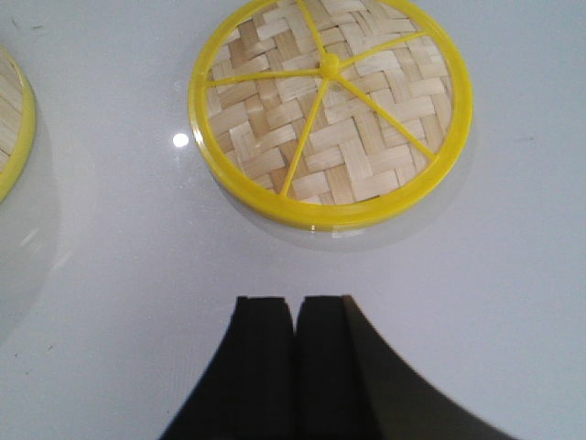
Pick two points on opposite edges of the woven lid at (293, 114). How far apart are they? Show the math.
Actual size ≈ 21.4 cm
Opposite edges: (190, 114), (471, 114)
Size in the image = 471 - 190 = 281 px
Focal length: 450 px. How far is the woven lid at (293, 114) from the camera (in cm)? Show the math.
Distance = focal length × actual size / size in the image = 450 × 21.4 / 281 = 34.3 cm
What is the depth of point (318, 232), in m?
0.332
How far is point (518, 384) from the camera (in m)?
0.293
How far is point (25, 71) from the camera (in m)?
0.390
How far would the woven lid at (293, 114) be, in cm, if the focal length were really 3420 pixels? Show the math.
Distance = focal length × actual size / size in the image = 3420 × 21.4 / 281 = 260.5 cm
